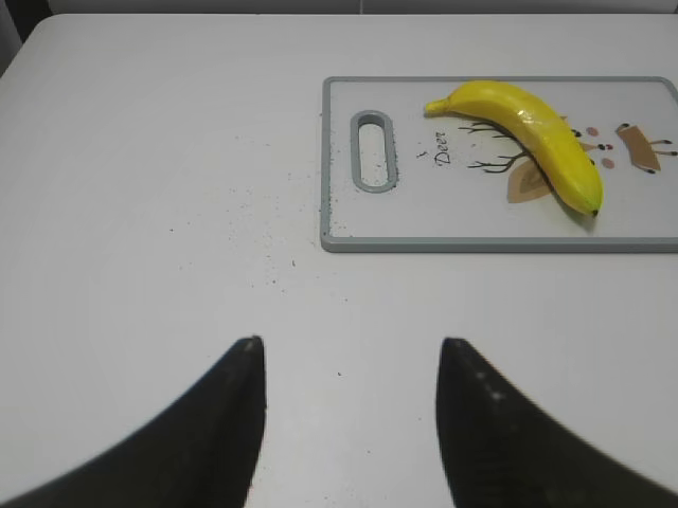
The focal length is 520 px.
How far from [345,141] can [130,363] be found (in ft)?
0.875

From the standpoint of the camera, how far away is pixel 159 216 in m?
0.439

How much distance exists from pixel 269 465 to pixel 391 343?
111 millimetres

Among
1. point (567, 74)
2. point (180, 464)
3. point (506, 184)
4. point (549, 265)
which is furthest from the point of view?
point (567, 74)

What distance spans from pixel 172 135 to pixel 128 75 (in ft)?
0.395

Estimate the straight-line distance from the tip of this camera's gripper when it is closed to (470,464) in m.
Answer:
0.034

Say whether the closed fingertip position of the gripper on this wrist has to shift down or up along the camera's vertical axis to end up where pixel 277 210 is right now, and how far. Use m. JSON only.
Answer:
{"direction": "up", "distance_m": 0.057}

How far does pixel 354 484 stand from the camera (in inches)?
12.03

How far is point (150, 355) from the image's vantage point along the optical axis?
0.359 metres

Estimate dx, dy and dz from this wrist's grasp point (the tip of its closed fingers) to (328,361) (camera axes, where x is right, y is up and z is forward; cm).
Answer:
(-1.1, -5.1, 23.4)

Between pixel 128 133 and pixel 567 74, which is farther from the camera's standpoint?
pixel 567 74

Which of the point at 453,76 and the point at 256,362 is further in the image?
the point at 453,76

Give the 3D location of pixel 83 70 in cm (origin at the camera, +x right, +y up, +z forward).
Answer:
(-28.3, 18.5, 57.5)

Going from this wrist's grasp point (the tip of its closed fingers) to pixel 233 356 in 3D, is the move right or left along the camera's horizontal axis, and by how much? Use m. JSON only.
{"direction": "left", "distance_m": 0.024}

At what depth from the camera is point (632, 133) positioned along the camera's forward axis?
487 mm

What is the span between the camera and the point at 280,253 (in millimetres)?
413

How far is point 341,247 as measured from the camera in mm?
412

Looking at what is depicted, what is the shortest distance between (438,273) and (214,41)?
398 mm

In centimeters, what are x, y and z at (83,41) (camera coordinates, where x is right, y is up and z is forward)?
(-30.2, 23.1, 61.3)

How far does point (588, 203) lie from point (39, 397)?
1.355ft

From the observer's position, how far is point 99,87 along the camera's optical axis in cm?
55.4

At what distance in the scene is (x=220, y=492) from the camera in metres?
0.085

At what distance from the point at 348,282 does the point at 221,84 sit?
0.287 meters

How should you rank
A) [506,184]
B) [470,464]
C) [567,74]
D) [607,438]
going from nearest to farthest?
[470,464], [607,438], [506,184], [567,74]

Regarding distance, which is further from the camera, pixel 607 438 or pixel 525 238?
pixel 525 238

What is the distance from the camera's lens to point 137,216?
439 millimetres

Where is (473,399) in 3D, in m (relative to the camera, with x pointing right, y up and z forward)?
(0.023, -0.028, 0.092)
